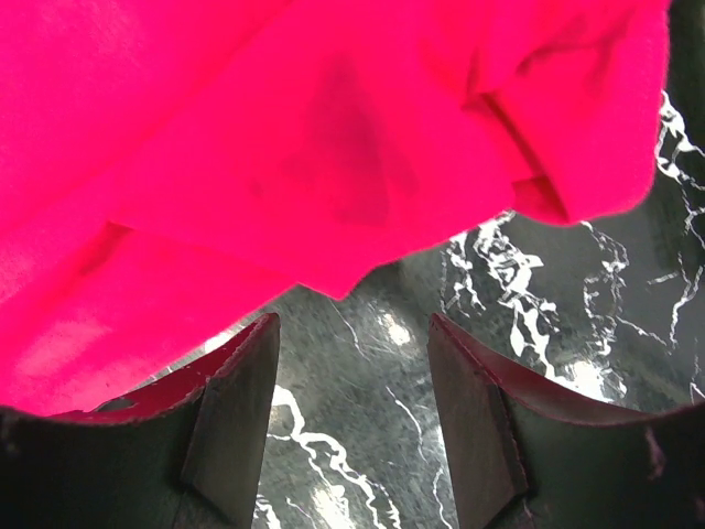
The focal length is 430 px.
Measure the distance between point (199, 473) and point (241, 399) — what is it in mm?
27

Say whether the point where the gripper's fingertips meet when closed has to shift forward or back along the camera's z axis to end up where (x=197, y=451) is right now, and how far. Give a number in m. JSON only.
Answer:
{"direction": "back", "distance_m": 0.074}

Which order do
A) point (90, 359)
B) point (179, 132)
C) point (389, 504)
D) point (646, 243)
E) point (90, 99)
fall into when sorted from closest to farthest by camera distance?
point (179, 132), point (90, 99), point (90, 359), point (646, 243), point (389, 504)

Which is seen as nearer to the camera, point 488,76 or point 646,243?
point 488,76

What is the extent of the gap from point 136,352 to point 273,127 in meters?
0.12

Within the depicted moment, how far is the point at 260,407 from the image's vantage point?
0.408 feet

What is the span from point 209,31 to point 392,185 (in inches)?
3.67

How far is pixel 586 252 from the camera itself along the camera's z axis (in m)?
0.21

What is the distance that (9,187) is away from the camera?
0.17m

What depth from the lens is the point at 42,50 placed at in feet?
0.53

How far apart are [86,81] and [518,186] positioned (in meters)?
0.17

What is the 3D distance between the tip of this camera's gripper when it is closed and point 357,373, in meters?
0.07

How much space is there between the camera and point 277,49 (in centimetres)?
13.0

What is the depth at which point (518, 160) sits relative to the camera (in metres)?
0.17

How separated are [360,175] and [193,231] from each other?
0.215 feet

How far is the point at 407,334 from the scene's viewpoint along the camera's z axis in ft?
0.70

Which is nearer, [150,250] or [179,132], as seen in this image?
[179,132]

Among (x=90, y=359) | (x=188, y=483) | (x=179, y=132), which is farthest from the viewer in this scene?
(x=90, y=359)

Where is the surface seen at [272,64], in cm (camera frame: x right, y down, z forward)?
(-2.6, -6.3, 13.2)

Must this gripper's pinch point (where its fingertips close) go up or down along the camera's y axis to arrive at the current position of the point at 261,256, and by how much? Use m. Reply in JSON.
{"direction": "up", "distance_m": 0.025}

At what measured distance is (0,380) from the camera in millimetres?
182

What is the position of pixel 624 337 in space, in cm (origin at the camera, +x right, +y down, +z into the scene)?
(14.2, 3.6, 22.6)

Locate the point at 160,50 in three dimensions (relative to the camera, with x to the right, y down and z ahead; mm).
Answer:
(-76, -84, 164)

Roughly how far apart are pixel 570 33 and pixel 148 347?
20.6 centimetres

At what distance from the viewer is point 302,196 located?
0.16 metres

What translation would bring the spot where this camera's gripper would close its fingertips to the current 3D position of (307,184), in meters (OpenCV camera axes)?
(-0.016, -0.050, 0.007)

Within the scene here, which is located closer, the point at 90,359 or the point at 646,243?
the point at 90,359
